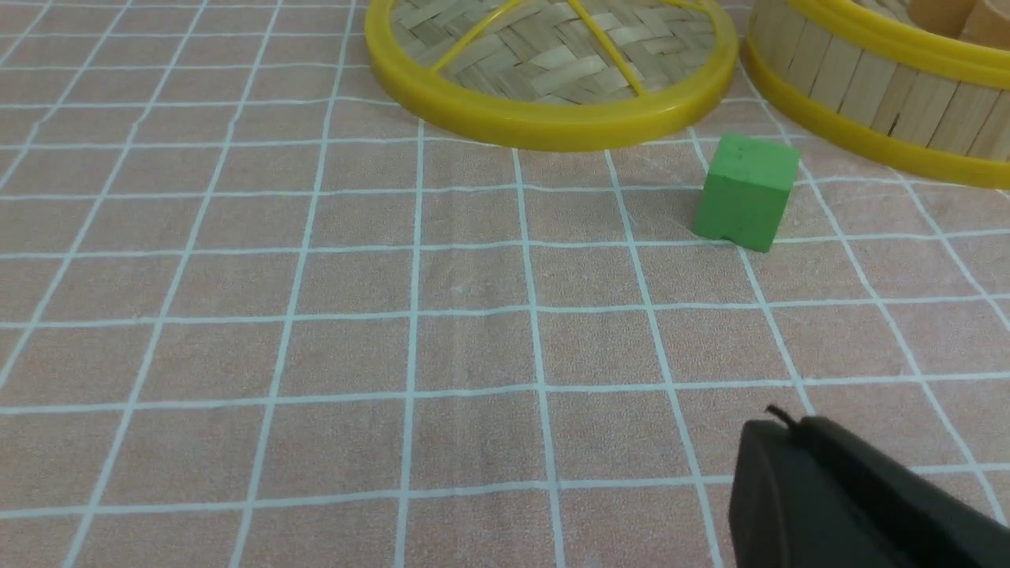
the green cube est. width: 1.3 inches
camera depth of the green cube: 11.9 inches
